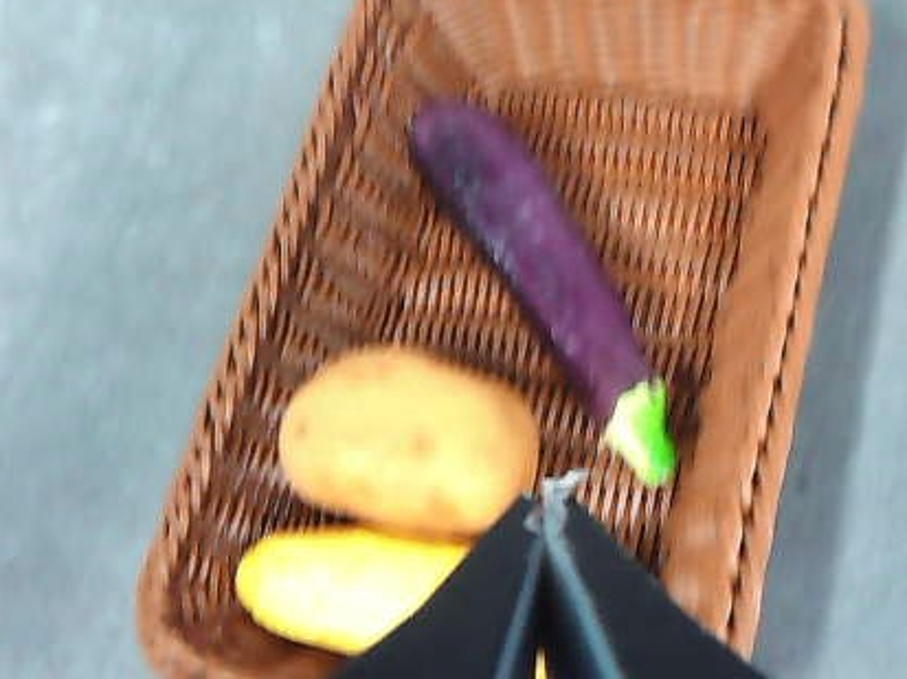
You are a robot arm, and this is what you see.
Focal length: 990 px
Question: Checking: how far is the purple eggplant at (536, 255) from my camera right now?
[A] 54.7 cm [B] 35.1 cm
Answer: B

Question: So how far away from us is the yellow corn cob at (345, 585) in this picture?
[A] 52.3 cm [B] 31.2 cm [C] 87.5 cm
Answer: B

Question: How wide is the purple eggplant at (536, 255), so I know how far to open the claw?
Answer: 3.2 cm

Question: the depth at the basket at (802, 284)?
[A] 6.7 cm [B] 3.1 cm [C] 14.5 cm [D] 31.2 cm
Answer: D

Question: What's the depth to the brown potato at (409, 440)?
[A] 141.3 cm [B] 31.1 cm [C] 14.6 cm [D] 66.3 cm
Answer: B

